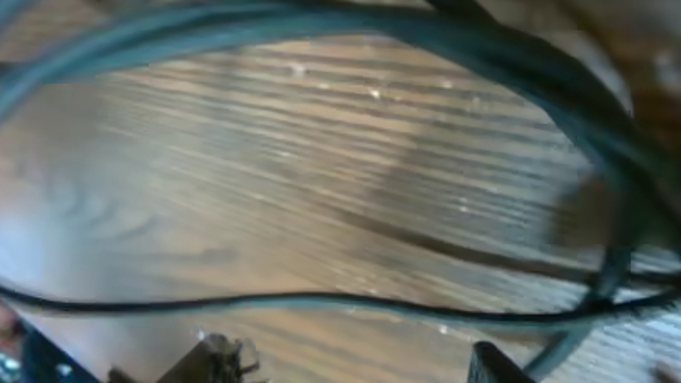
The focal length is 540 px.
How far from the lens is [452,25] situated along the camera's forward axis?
88 millimetres

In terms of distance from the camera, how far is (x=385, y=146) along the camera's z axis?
116 mm

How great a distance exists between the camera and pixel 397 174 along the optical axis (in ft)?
0.388

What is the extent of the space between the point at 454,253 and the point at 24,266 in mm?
429

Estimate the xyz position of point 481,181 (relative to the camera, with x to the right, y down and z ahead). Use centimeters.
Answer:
(2.7, -0.2, 10.5)

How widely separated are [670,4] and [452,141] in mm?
44

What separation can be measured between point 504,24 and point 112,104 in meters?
0.146

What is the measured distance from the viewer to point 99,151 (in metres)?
0.216

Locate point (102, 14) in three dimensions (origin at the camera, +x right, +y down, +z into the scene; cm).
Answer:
(-7.0, -5.2, 15.9)

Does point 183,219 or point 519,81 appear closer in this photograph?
point 519,81

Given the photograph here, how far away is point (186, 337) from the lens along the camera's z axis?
27.4 cm

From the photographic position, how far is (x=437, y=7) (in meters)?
0.089

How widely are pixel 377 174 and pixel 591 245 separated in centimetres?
4.7

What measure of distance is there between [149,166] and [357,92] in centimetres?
10.9

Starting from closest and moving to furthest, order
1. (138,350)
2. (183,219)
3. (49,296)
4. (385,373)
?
(385,373)
(183,219)
(138,350)
(49,296)

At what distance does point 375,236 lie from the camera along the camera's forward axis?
13.5 cm

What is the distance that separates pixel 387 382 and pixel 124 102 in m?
0.124

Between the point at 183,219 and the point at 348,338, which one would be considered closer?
the point at 348,338

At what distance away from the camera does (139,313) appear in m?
0.304

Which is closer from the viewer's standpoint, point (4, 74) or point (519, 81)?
point (519, 81)

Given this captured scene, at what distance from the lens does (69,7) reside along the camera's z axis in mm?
169

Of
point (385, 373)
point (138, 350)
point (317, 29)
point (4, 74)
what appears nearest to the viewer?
point (317, 29)

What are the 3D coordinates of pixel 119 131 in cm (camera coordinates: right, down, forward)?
(-7.9, -2.2, 19.5)
